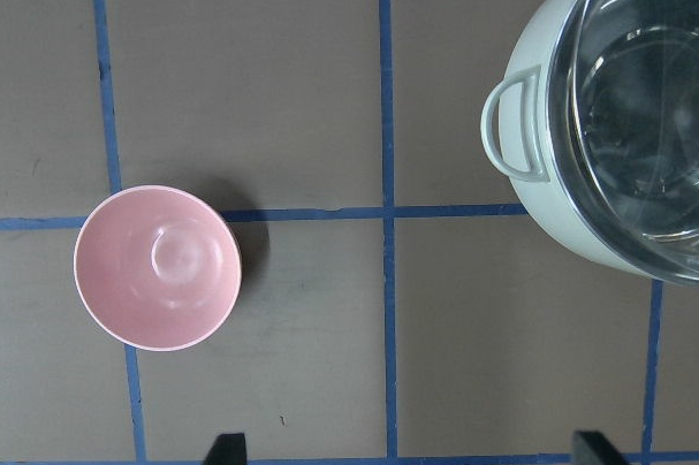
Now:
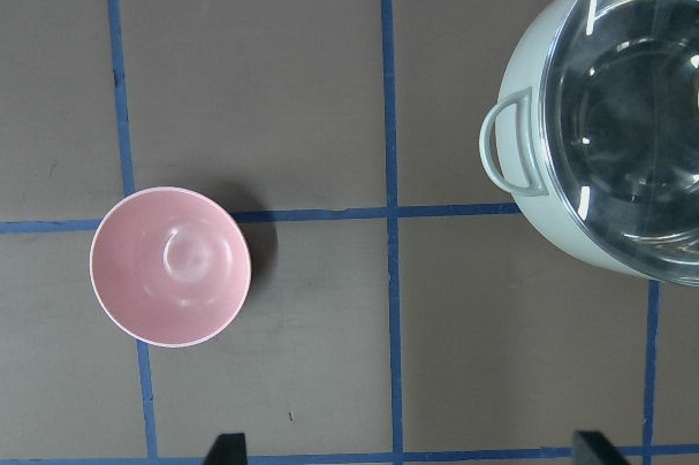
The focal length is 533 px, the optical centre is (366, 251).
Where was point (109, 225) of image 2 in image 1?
[94, 224]
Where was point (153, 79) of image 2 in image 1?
[140, 72]
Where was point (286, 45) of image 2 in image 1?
[279, 37]
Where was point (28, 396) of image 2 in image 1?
[12, 398]
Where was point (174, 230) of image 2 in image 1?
[161, 230]
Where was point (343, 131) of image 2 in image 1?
[338, 128]
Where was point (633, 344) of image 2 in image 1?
[634, 349]
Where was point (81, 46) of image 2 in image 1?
[64, 36]
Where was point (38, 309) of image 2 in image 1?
[22, 308]
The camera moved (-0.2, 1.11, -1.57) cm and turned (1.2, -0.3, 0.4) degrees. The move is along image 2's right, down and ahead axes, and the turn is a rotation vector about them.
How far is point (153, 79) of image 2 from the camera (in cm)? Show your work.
Same point in image 1: (140, 72)
Lens distortion: small
Corrected for the turn = (140, 72) rotated by (-1.2, 0.3, -0.4) degrees = (144, 86)
Disparity in x = 144 - 153 = -9 px, too small to triangulate
Depth ≈ 47.6 cm
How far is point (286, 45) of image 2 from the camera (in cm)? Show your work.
Same point in image 1: (279, 37)
Lens distortion: small
Corrected for the turn = (279, 37) rotated by (-1.2, 0.3, -0.4) degrees = (281, 51)
Disparity in y = 51 - 45 = 6 px, too small to triangulate
Depth ≈ 47.0 cm
